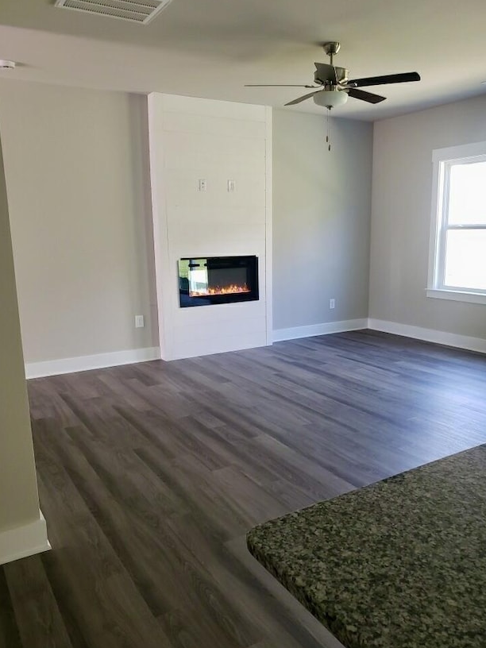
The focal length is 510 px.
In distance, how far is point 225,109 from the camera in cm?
544

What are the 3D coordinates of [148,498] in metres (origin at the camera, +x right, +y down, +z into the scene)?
(-0.50, 0.93, 2.70)

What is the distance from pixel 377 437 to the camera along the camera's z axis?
3413mm

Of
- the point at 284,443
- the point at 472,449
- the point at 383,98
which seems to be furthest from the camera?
the point at 383,98

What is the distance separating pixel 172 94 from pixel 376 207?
3122mm

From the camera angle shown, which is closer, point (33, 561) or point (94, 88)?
point (33, 561)

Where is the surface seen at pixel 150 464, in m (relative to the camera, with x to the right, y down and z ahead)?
(-0.57, 0.86, 3.08)

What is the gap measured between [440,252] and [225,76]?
3.26 meters

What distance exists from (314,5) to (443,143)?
333cm

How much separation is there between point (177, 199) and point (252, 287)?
137 centimetres

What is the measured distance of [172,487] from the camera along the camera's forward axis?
2.80m

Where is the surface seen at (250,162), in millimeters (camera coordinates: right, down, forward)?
(85, -1821, 5720)

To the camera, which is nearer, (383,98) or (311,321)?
(383,98)

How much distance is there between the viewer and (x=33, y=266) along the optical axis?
15.7ft

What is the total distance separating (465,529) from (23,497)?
195 centimetres

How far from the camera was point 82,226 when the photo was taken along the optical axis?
497cm

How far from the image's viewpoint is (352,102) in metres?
5.39

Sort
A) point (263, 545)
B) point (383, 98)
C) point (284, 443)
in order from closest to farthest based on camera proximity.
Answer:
point (263, 545) → point (284, 443) → point (383, 98)

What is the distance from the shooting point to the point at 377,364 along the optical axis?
5.22m

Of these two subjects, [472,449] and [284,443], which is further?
[284,443]

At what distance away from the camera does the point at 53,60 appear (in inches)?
157

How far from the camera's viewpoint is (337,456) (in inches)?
124

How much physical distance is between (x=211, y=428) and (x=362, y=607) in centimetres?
299
